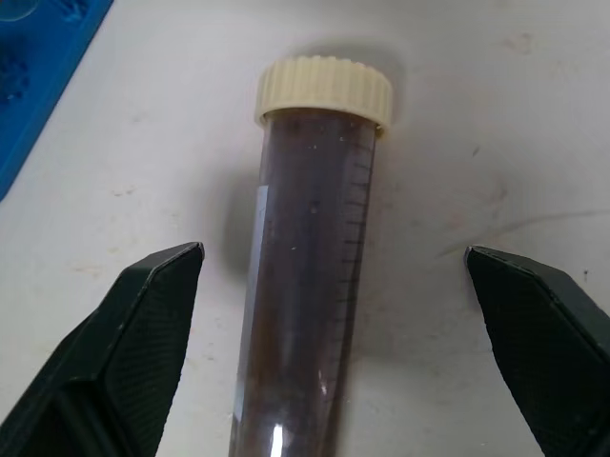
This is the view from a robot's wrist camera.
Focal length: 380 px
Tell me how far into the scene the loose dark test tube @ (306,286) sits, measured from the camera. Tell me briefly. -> Roughly 9.0 centimetres.
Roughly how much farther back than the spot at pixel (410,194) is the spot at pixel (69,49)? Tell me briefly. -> 2.3 centimetres farther.
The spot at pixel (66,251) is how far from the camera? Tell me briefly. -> Roughly 13.2 centimetres from the viewpoint.
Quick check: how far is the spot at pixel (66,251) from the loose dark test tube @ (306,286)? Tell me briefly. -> About 9.4 centimetres apart.
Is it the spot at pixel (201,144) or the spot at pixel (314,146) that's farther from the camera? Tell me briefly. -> The spot at pixel (201,144), I'd say.
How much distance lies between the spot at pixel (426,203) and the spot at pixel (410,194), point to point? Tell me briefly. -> The distance is about 0.5 centimetres.
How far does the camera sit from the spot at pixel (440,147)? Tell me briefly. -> I'd estimate 10.8 centimetres.
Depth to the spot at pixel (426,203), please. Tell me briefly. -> Around 10.8 centimetres.
